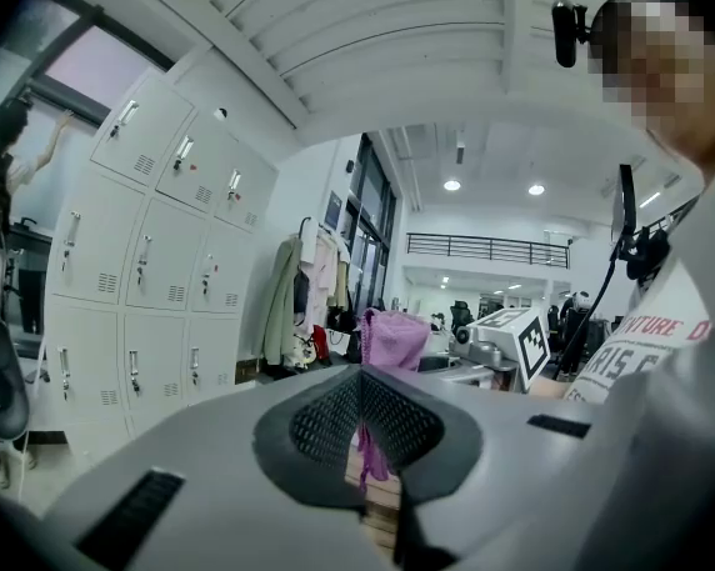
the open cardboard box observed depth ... not in view
the purple cloth camera depth ... 0.14 meters
